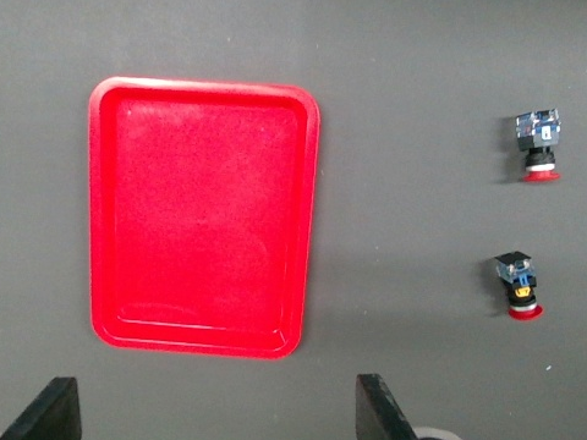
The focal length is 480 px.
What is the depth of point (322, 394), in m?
0.634
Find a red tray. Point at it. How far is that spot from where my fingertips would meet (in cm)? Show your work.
Where the fingertips would meet: pixel (219, 406), depth: about 16.4 cm
Red tray: pixel (203, 166), depth: about 57.5 cm
Forward = object depth - fingertip depth = 57.5 - 16.4 = 41.1 cm
Right of the fingertips: about -4.5 cm
Down from the fingertips: about -13.6 cm
Straight-line distance = sqrt(forward^2 + right^2 + down^2) = sqrt(41.1^2 + (-4.5)^2 + (-13.6)^2) = 43.5 cm
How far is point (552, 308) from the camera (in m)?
0.594
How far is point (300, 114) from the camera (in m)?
0.543
